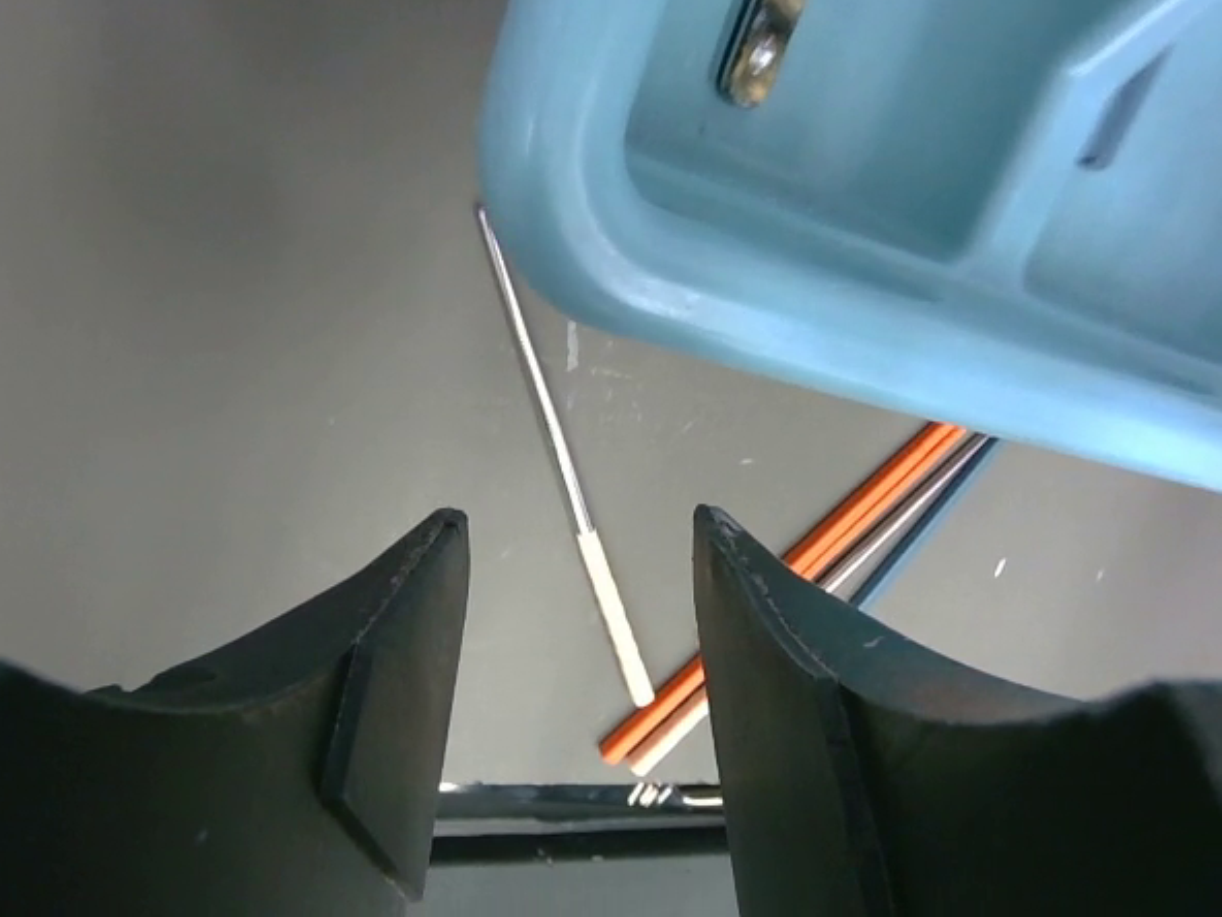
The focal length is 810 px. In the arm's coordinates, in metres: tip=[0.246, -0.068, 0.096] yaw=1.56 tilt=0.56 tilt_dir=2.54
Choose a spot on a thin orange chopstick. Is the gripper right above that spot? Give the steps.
Thin orange chopstick: at (936, 440)
Where the gripper would land: (480, 377)
Offset right in the image ≈ 0.159 m
Offset up in the image ≈ -0.043 m
Image right, in the arm's axes = (cos(yaw), sin(yaw)) = (cos(1.56), sin(1.56)) = (0.011, 1.000)
Image up, in the arm's axes = (-sin(yaw), cos(yaw)) = (-1.000, 0.011)
Move = offset right × image right + offset up × image up = 0.159 × (0.011, 1.000) + (-0.043) × (-1.000, 0.011) = (0.045, 0.159) m
New position = tip + move = (0.246, -0.068) + (0.045, 0.159) = (0.291, 0.091) m
Length of the move = √(0.045² + 0.159²) = 0.165 m
Lined up (within 0.02 m)? 0.165 ≥ 0.02, so no
